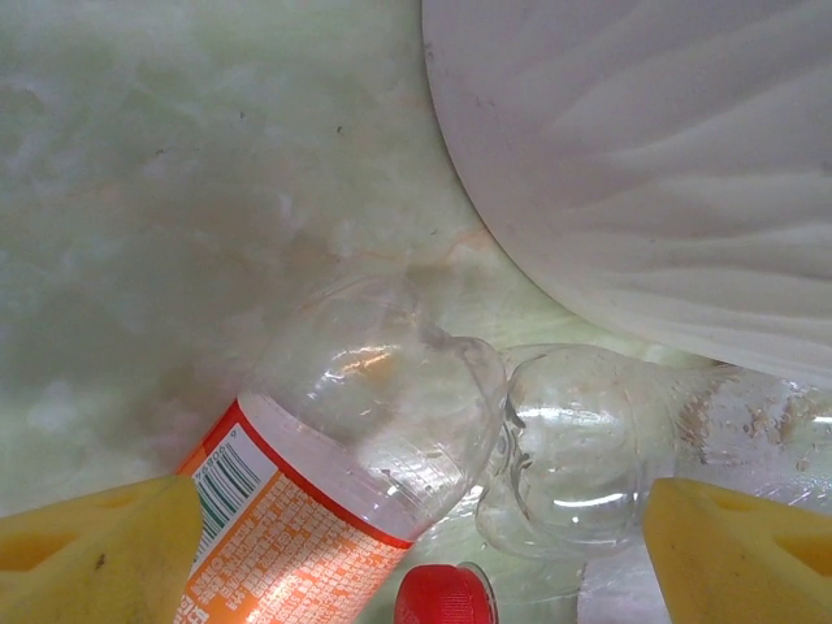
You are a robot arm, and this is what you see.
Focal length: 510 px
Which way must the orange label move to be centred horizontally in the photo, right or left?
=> Right
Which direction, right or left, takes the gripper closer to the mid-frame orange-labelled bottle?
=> Left
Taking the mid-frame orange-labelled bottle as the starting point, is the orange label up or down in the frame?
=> Down
